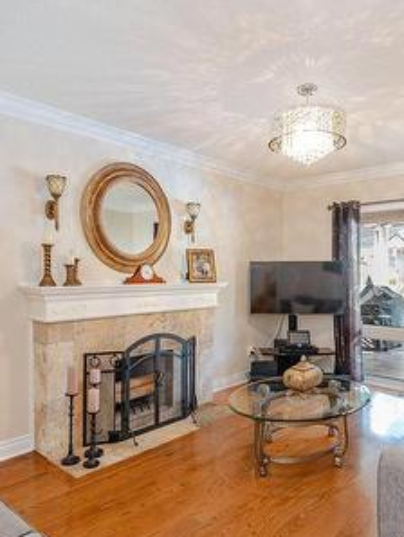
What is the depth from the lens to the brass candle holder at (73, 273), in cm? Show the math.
Edges: (73, 257), (76, 286)
Physical size across the line of sight ≈ 21.5 cm
Apparent size = √((76 - 73)² + (286 - 257)²) = 29 px
Focal length ≈ 430 px
Depth = focal length · physical size / apparent size = 430 · 21.5 / 29 = 318.8 cm
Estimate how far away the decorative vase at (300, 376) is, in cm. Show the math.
Edges: (289, 389), (317, 365)
Physical size across the line of sight ≈ 26.6 cm
Apparent size = √((317 - 289)² + (389 - 365)²) = 37 px
Depth = focal length · physical size / apparent size = 430 · 26.6 / 37 = 309.1 cm
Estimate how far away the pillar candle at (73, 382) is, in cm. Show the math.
Edges: (73, 365), (72, 396)
Physical size across the line of sight ≈ 22.0 cm
Apparent size = √((73 - 72)² + (396 - 365)²) = 31 px
Depth = focal length · physical size / apparent size = 430 · 22.0 / 31 = 305.2 cm
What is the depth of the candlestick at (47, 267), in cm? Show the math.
Edges: (47, 242), (47, 287)
Physical size across the line of sight ≈ 32.2 cm
Apparent size = 287 - 242 = 45 px
Depth = focal length · physical size / apparent size = 430 · 32.2 / 45 = 307.7 cm
